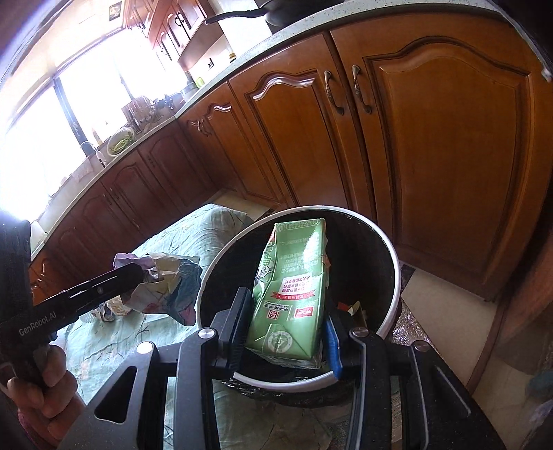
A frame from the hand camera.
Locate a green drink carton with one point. (294, 277)
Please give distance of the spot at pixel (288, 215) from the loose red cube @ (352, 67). I don't see any loose red cube in this image.
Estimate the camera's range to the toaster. I can't see the toaster here.
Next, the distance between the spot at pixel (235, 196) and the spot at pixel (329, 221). 129.5 centimeters
